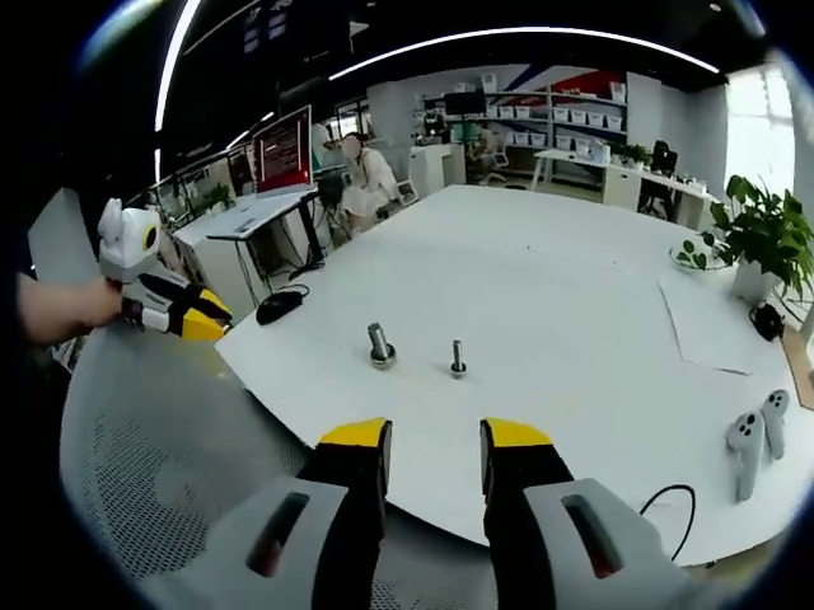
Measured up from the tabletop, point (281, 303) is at 1.9 centimeters.
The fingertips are 16.5 centimeters off the tabletop.
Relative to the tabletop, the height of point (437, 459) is 0.0 centimeters.
